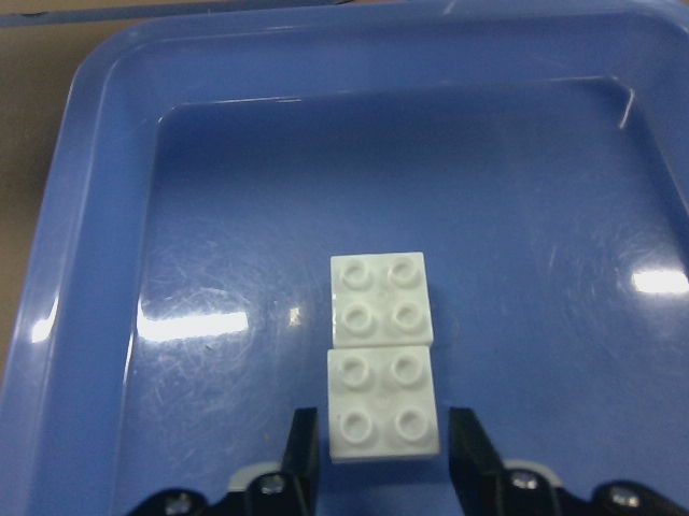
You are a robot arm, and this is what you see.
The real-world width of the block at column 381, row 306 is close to 0.03 m.
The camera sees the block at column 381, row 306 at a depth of 0.16 m.
